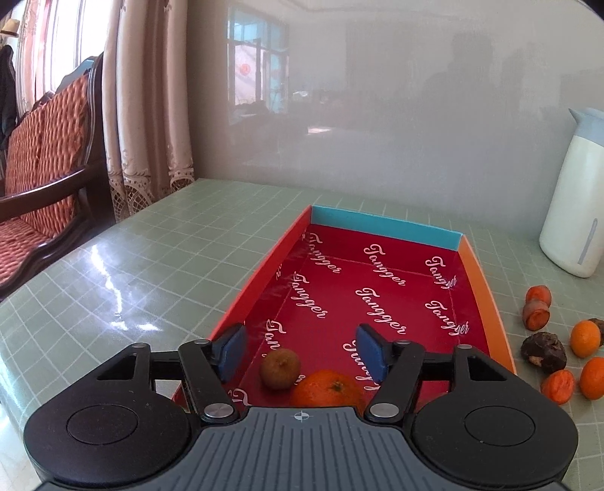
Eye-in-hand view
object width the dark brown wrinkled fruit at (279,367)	2.5 cm
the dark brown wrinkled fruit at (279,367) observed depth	16.4 cm
